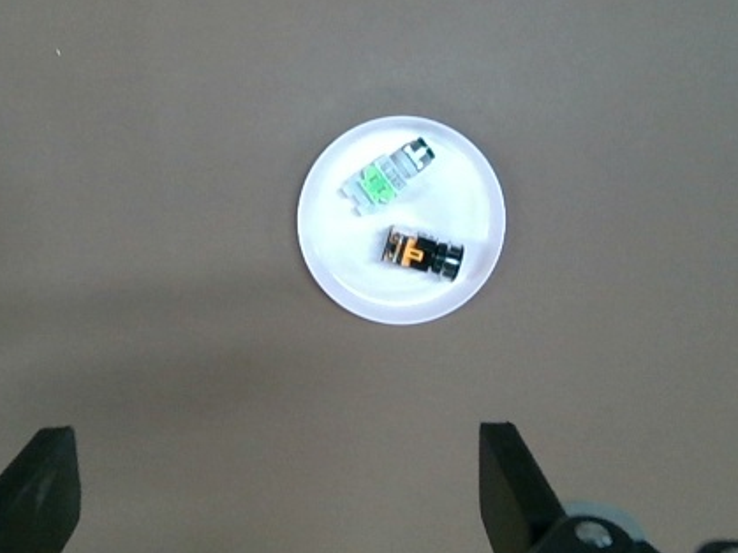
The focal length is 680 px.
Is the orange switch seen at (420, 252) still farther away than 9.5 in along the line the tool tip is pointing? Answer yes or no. yes
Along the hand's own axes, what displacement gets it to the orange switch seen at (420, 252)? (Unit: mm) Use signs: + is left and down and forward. -97, 43, 416
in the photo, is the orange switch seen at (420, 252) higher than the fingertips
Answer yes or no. yes
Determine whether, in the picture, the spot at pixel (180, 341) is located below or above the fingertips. above
